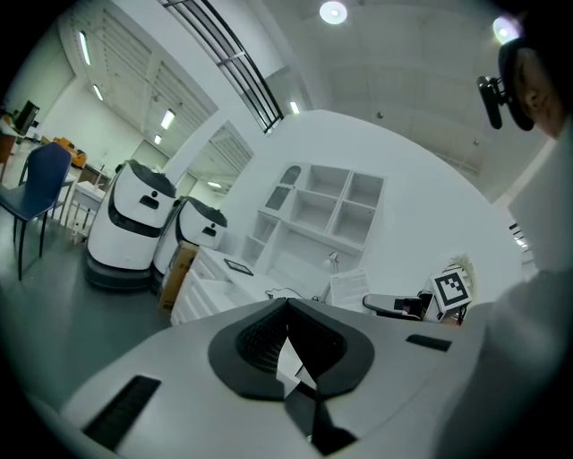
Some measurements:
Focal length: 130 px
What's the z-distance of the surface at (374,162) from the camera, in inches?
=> 48.1 in, roughly.
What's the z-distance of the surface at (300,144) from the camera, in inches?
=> 71.4 in, roughly.
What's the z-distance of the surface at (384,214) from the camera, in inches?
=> 40.0 in, roughly.
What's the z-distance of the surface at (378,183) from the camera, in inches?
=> 37.4 in, roughly.
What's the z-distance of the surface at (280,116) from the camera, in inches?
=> 98.8 in, roughly.
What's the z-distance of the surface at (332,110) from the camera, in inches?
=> 138.4 in, roughly.
